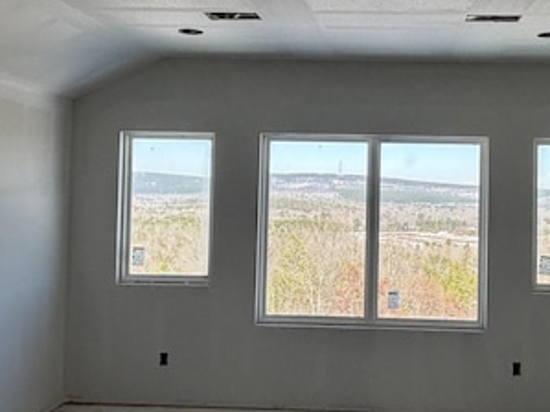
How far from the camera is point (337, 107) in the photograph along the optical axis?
5.35 m

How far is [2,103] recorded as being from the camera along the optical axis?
474cm

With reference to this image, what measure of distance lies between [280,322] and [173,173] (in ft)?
4.78

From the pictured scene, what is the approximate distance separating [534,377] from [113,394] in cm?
324

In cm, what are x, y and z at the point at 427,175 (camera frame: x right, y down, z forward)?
(121, -24, 533)

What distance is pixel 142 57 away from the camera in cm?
535

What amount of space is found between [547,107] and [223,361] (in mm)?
3176

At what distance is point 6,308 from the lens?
4878mm

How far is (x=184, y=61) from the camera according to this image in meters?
5.54

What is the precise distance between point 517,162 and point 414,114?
877 millimetres

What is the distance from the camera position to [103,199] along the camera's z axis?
5665 mm

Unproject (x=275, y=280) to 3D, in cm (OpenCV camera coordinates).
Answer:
(2, 58, 552)

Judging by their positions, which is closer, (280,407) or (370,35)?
(370,35)

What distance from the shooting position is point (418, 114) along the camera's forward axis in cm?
525

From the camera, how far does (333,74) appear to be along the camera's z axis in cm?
534

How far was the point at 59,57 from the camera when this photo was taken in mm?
4742

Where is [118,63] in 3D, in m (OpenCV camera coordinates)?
(-1.13, -1.06, 5.28)

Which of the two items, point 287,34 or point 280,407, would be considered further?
point 280,407

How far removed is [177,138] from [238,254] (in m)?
1.06

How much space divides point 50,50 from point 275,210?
199cm
